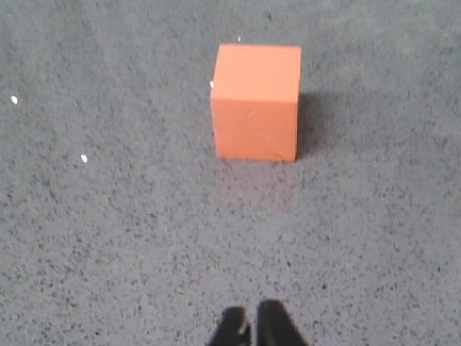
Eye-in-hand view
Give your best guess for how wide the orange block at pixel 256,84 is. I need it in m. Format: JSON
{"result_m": 0.057}
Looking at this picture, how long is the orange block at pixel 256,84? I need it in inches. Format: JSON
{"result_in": 3.2}
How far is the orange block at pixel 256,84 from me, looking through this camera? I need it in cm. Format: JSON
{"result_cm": 35.5}
